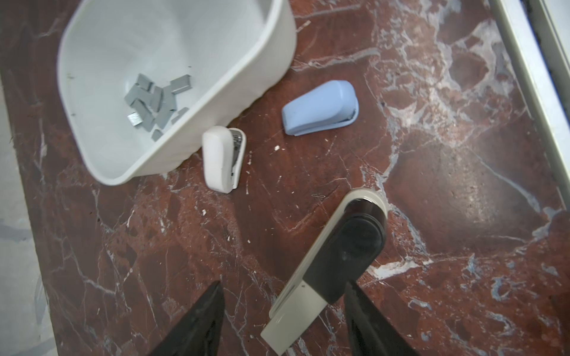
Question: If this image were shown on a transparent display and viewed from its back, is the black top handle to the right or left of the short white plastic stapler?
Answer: left

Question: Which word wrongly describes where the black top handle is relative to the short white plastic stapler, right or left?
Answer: left

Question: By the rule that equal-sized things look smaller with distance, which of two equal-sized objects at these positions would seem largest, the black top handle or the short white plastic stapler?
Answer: the black top handle

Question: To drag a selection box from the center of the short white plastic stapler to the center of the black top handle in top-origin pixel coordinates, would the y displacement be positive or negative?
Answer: positive

